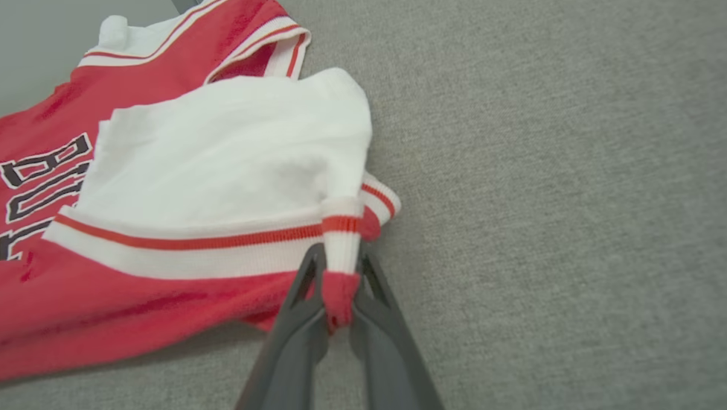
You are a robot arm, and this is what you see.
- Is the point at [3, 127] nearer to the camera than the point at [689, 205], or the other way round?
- The point at [689, 205]
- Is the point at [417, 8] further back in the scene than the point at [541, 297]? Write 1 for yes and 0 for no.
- 1
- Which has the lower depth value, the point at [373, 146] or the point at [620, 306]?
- The point at [620, 306]
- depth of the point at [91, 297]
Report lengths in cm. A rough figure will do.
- Around 12 cm
